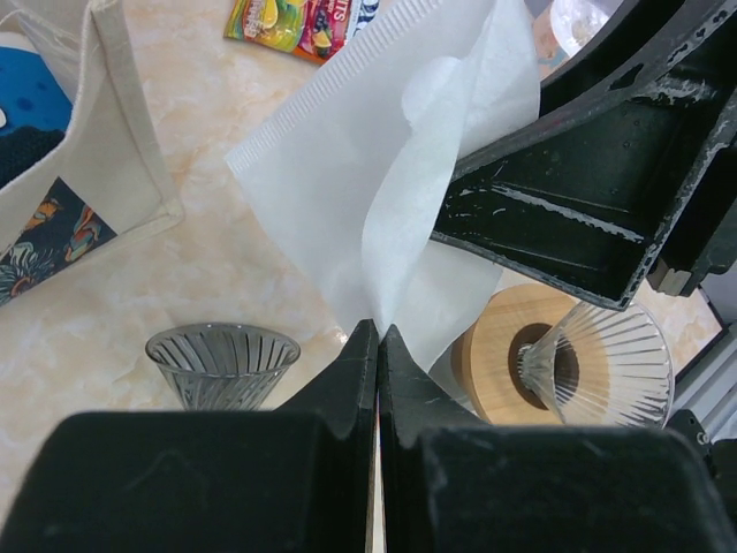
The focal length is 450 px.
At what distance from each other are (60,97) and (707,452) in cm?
70.5

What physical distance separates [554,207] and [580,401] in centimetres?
22.7

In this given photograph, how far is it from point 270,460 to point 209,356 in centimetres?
36.4

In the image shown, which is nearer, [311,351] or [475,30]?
[475,30]

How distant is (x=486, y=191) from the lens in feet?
0.476

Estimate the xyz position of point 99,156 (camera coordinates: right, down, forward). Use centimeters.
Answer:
(-15.6, -6.8, 25.2)

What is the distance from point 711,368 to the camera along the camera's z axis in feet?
1.891

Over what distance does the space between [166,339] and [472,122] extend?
0.296m

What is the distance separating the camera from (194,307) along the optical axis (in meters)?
0.381

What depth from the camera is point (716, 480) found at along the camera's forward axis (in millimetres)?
402

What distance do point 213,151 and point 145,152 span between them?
143 millimetres

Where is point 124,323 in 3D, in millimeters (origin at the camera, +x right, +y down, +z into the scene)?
(-201, 37, 360)

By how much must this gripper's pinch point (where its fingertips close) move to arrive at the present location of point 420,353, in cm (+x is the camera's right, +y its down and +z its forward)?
(1.7, 1.0, 2.2)

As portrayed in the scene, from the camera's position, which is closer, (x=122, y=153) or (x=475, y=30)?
(x=475, y=30)

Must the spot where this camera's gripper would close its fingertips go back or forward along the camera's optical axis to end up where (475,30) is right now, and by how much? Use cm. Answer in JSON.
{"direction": "back", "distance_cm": 1.8}

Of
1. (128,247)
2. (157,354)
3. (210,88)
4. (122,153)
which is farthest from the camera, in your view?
(210,88)

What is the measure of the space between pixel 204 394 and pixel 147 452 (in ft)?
0.953

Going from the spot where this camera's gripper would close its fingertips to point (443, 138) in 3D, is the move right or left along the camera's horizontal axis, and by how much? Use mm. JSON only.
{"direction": "right", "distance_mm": 20}

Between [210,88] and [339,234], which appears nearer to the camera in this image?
[339,234]

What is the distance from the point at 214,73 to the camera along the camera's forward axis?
1.449 feet

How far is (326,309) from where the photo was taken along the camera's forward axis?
42.3 cm

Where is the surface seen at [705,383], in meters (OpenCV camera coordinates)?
(0.420, 0.134, 0.565)

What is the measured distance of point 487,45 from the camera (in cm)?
13.2

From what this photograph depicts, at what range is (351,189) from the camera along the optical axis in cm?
14.9

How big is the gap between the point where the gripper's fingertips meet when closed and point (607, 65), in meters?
0.123

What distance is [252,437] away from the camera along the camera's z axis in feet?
0.109

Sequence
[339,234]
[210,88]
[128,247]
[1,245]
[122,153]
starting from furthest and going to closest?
[210,88]
[128,247]
[122,153]
[1,245]
[339,234]
